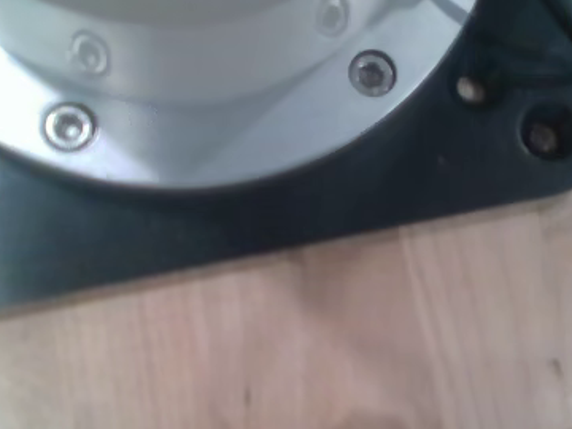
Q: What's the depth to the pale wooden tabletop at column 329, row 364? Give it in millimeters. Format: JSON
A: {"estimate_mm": 180}
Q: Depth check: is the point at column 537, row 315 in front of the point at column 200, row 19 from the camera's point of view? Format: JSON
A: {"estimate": false}
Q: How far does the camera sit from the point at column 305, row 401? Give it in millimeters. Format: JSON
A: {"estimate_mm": 179}
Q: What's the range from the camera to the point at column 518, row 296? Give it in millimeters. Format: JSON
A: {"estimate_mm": 183}
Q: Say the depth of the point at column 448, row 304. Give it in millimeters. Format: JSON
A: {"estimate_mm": 183}
